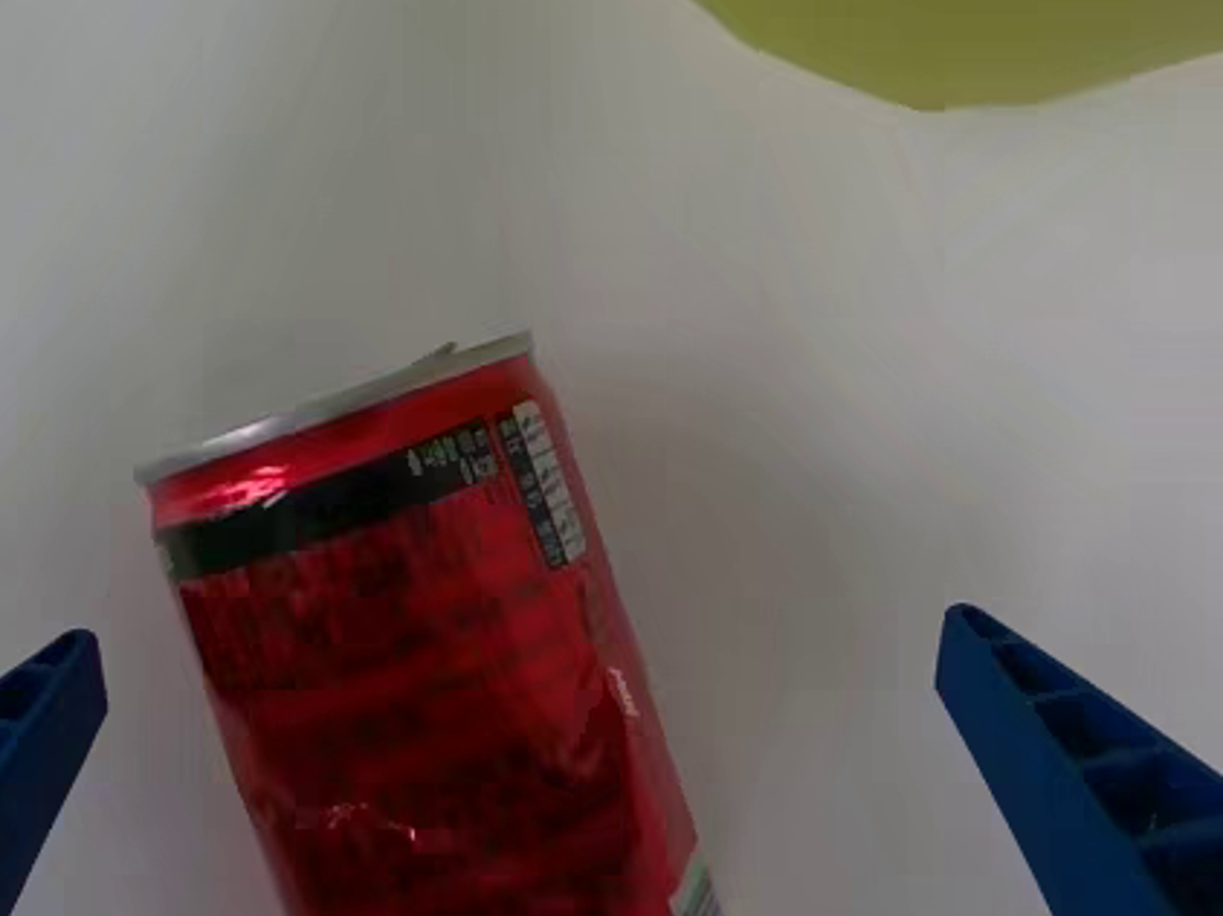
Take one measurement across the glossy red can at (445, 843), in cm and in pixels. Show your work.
True span ≈ 4.8 cm
Endpoints: (282, 900), (674, 764)
Apparent span = √((674 − 282)² + (900 − 764)²) = 415 px
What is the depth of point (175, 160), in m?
0.170
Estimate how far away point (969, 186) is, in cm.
19.9
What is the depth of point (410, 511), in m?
0.120
